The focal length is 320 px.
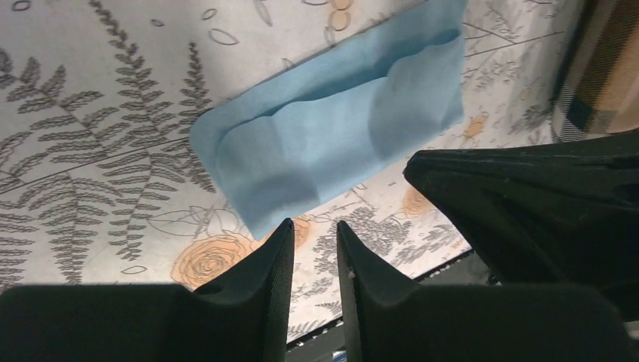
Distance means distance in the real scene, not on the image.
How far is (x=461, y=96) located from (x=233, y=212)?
144 millimetres

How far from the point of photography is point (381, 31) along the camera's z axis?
0.137 m

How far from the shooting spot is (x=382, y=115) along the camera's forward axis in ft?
0.541

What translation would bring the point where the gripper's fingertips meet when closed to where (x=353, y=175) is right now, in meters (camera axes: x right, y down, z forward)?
(0.019, -0.024, 0.020)

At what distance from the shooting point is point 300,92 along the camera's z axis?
0.444ft

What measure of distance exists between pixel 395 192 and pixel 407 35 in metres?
0.097

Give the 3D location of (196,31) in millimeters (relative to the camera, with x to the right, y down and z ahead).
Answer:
(-40, -50, 104)

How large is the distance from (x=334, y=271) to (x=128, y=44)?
0.177 metres

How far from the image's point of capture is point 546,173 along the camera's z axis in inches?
4.48

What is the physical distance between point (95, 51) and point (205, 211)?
7.3 cm

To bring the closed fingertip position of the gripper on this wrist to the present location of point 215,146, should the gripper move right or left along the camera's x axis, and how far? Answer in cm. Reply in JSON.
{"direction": "left", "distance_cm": 4.0}

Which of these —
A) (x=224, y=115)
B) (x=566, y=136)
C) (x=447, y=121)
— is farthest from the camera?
(x=566, y=136)

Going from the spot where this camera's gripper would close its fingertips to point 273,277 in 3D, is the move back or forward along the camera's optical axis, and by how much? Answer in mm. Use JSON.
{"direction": "back", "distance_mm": 65}

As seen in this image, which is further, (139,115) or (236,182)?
(236,182)

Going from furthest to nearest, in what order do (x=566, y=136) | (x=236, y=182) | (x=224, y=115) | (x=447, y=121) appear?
1. (x=566, y=136)
2. (x=447, y=121)
3. (x=236, y=182)
4. (x=224, y=115)

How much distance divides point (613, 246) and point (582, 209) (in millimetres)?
17

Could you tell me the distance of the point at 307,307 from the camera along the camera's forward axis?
233 millimetres

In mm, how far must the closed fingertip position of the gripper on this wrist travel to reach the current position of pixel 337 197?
39

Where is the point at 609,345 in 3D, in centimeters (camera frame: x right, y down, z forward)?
(2.7, 1.5, 3.0)

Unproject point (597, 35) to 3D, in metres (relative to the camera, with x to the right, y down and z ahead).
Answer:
(0.160, -0.086, 0.186)

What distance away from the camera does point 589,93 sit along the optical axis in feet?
0.643

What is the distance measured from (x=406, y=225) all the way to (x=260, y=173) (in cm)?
13.4

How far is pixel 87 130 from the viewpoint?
10.4 cm

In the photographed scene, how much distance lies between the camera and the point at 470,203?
0.457 ft

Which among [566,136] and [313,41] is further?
[566,136]

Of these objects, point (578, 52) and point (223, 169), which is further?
point (578, 52)

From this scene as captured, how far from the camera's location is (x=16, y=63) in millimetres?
87
